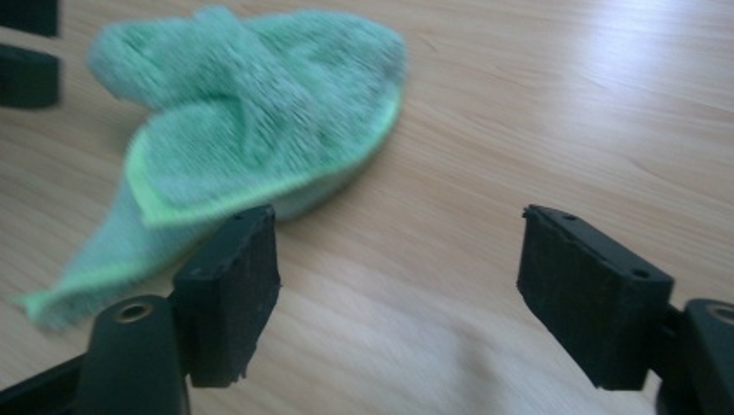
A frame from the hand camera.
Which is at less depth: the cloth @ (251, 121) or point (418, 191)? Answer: the cloth @ (251, 121)
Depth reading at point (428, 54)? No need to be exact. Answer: 0.23 meters
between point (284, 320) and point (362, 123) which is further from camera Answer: point (362, 123)
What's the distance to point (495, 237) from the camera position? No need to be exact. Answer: 0.16 meters
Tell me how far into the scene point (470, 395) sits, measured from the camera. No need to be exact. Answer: 0.12 meters
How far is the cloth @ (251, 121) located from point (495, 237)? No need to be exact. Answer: 0.11 meters
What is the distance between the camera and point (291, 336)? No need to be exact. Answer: 0.14 meters
